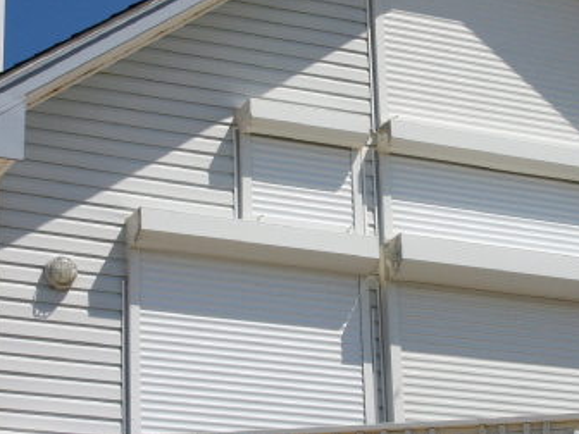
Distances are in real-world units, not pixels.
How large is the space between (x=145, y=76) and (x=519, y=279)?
127 inches

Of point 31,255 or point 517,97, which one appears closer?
point 31,255

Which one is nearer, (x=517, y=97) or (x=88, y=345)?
(x=88, y=345)

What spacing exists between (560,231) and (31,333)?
14.6 feet

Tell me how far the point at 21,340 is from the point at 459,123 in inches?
162

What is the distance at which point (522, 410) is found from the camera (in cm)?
1321

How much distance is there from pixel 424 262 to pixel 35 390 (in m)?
3.06

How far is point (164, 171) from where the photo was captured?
12792mm

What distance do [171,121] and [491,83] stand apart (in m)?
2.88

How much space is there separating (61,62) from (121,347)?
6.54 ft

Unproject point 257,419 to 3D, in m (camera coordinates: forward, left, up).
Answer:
(12.40, 0.22, -1.43)

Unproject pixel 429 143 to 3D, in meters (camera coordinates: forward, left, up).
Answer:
(13.49, -1.09, 0.57)

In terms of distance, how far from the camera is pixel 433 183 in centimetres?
1362

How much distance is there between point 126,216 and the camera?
1255 cm

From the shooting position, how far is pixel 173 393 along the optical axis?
12.2m

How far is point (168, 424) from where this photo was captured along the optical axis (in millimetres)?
12113

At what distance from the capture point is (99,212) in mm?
12480

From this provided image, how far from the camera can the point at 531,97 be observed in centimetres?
1435

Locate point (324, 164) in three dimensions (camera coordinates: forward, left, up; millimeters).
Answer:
(13307, -270, 402)

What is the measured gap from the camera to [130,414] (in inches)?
471
